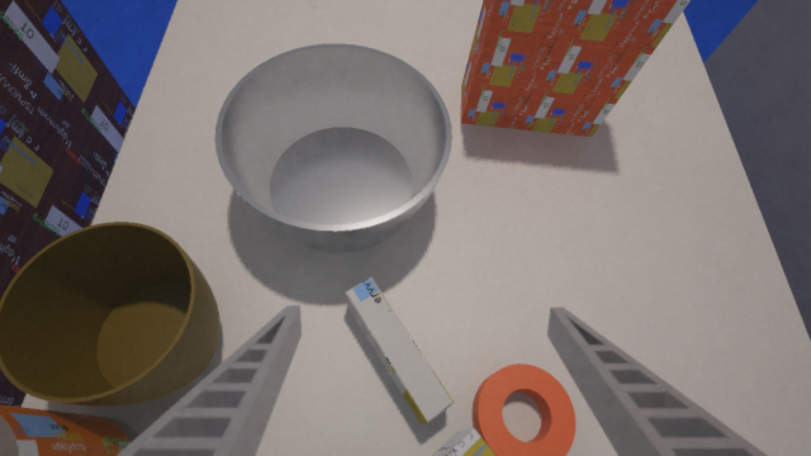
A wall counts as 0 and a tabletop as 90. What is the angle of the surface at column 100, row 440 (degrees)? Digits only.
0
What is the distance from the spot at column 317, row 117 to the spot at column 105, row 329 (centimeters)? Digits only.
22.3
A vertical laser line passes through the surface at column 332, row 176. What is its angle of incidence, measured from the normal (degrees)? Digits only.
0
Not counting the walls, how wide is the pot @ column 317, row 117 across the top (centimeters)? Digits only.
15.2
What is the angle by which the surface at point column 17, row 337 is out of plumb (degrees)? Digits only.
1
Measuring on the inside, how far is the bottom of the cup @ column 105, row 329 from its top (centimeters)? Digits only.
7.4
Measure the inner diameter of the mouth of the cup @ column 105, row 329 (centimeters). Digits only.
9.3
